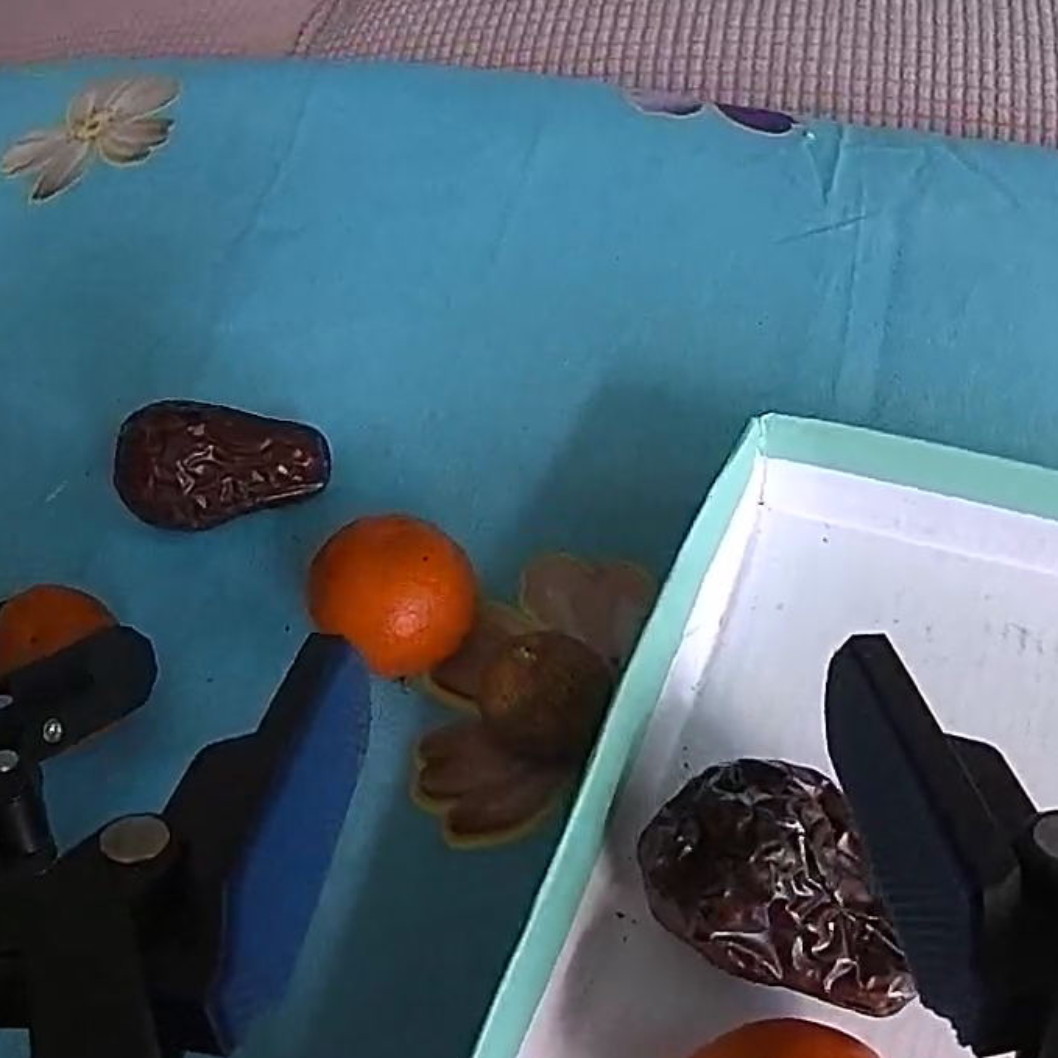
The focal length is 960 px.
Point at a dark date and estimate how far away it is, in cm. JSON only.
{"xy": [200, 465], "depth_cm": 21.5}
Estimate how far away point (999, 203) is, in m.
0.274
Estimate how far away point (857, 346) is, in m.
0.244
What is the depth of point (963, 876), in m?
0.074
